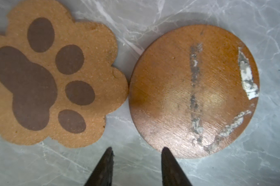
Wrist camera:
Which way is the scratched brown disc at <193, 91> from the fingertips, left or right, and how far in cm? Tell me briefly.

Something like 4.7cm to the right.

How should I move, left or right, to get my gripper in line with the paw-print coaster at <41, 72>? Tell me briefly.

Left, judging by the image.

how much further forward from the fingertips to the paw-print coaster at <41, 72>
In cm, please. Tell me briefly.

Roughly 4.0cm ahead of the tips.

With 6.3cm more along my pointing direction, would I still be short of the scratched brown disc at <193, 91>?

No.

